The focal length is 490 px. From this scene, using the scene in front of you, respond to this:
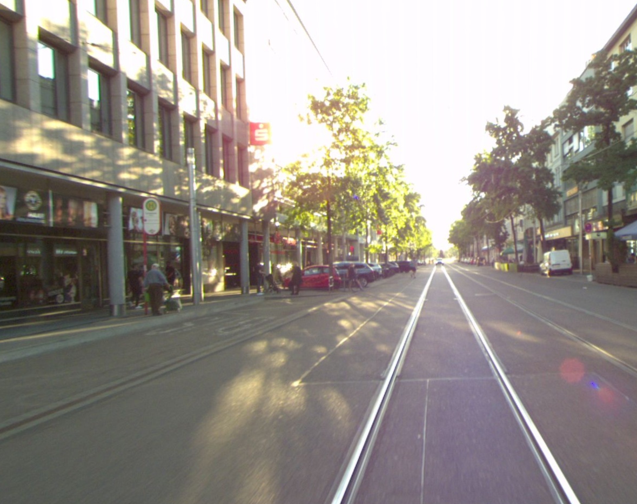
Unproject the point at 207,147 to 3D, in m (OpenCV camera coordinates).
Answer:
(-4.38, -4.50, 23.29)

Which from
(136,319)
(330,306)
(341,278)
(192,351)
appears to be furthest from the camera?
(341,278)

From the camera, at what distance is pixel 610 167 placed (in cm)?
2151

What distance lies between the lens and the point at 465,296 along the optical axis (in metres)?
19.7

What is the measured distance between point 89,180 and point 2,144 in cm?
276

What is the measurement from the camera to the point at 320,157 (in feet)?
91.2

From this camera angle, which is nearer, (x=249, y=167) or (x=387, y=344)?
(x=387, y=344)

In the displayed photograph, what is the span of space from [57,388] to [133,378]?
0.96 m

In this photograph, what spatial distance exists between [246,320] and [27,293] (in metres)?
7.20

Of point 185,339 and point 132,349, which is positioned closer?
point 132,349

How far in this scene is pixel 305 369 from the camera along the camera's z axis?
810 centimetres

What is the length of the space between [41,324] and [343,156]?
54.2ft

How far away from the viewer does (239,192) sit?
1008 inches

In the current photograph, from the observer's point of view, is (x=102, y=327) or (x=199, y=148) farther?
(x=199, y=148)

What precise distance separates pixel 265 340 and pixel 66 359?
144 inches

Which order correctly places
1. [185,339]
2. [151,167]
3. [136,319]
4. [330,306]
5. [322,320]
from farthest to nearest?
[330,306]
[151,167]
[136,319]
[322,320]
[185,339]

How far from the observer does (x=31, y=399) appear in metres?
7.80

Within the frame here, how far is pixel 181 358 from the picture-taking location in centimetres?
1039

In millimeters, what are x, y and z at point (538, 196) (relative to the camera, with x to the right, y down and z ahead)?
(17442, -4450, 35919)

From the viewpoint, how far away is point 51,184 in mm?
14923

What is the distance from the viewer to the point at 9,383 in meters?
8.95

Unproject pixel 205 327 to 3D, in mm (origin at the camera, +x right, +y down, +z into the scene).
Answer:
(-2888, 2114, 14892)

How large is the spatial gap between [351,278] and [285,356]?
1867 centimetres
